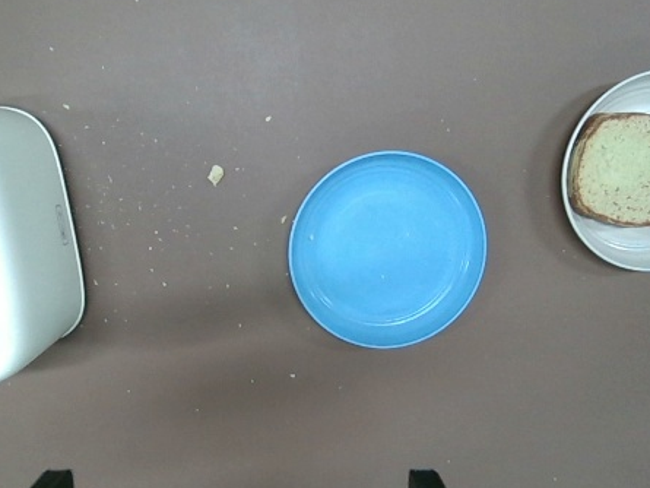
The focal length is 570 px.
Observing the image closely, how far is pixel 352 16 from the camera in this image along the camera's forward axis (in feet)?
1.815

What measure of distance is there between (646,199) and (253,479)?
0.502 meters

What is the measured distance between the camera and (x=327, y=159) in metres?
0.571

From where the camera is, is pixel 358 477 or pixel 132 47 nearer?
pixel 132 47

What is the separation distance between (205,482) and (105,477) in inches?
4.32

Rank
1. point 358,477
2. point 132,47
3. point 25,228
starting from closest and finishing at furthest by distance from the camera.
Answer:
point 25,228, point 132,47, point 358,477

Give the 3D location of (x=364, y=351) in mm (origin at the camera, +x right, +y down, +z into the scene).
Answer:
(41, 115, 606)

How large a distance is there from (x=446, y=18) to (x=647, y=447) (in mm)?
523

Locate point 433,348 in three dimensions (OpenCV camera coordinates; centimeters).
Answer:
(11.4, 11.2, 61.4)

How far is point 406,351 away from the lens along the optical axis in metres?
0.611

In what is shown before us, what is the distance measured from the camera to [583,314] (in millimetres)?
626

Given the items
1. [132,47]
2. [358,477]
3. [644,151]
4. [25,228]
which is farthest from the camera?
[358,477]

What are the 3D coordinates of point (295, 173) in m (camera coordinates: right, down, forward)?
(-0.030, -0.070, 0.570)

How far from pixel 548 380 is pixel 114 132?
0.527 meters

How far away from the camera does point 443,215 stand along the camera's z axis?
0.585m

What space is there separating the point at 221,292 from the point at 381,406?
0.706 ft

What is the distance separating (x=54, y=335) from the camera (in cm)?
48.5

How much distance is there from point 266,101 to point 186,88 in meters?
0.079

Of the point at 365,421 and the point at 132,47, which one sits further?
the point at 365,421

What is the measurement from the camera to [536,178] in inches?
23.56

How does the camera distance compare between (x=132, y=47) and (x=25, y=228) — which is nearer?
(x=25, y=228)

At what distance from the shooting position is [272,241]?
0.577 meters

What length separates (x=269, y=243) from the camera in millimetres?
577
